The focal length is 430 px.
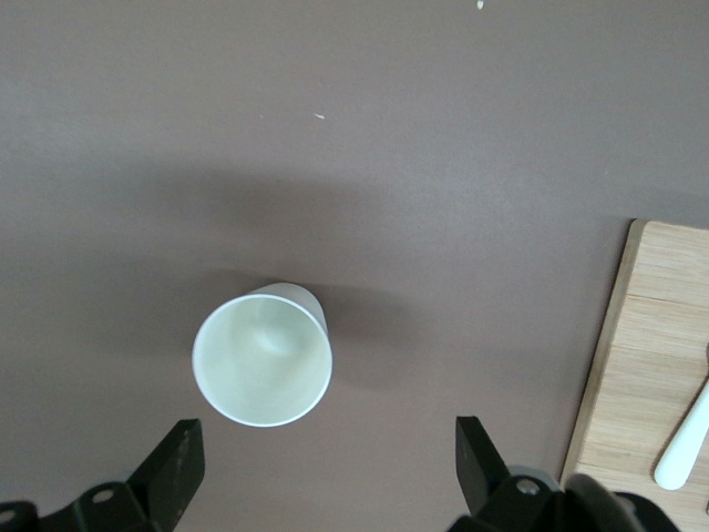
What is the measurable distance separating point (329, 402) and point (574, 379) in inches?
7.22

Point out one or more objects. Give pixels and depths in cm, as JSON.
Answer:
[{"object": "white utensil", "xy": [687, 444], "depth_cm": 30.6}]

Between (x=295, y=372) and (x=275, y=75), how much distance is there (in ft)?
0.648

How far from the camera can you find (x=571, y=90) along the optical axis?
0.284 metres

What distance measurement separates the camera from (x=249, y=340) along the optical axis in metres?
0.301

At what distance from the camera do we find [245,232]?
11.82 inches

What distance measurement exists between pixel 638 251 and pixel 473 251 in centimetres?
10.9

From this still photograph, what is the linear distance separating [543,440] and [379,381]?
5.29 inches

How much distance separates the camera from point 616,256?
302 millimetres

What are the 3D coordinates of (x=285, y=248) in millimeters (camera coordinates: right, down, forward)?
(-51, -13, 302)

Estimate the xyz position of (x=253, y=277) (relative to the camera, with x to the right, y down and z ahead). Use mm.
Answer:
(-74, 7, 306)

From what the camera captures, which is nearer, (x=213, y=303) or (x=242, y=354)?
(x=242, y=354)

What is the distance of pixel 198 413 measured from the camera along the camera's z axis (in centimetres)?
32.2

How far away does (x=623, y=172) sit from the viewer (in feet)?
0.961

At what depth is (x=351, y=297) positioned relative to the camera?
1.010 ft

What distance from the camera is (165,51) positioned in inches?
11.06

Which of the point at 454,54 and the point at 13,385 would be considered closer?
the point at 454,54
